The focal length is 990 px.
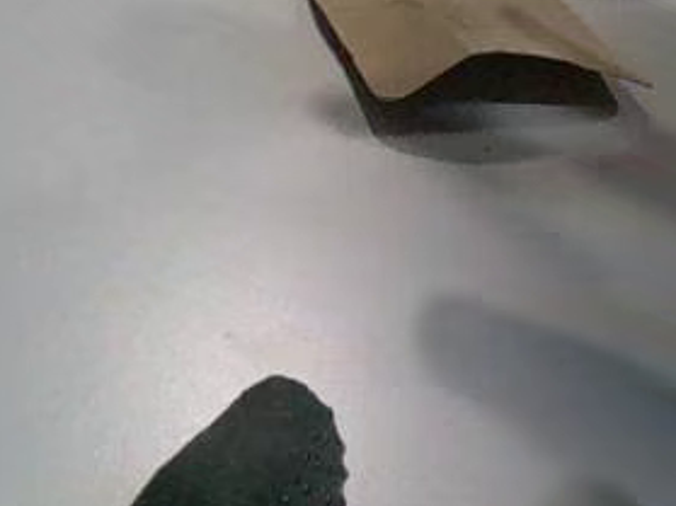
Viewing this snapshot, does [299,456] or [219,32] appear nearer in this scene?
[299,456]

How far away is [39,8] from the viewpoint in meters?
0.21

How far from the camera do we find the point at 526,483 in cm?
13.7

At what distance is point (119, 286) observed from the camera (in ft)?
0.52

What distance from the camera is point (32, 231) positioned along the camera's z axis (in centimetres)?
16.5

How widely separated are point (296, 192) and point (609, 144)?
6.8 cm

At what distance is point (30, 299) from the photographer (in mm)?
154

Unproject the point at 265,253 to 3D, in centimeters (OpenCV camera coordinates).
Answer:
(-1.1, 0.0, 16.6)

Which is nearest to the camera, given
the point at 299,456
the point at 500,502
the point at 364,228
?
the point at 299,456

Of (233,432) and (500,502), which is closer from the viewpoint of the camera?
(233,432)

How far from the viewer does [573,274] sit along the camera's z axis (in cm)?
17.1

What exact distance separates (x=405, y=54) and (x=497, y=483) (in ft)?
0.32

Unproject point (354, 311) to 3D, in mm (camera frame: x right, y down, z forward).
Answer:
(3, 9, 159)

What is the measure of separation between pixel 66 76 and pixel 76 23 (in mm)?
18

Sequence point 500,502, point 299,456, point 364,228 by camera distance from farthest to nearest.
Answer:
point 364,228
point 500,502
point 299,456

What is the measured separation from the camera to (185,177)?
178mm

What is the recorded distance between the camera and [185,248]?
165mm

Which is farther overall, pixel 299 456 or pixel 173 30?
pixel 173 30

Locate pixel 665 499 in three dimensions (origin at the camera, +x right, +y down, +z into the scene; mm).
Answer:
(48, 36, 138)

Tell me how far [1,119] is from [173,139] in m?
0.03

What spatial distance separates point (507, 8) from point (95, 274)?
0.11 m

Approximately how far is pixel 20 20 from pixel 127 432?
0.342ft

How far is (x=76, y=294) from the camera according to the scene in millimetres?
155
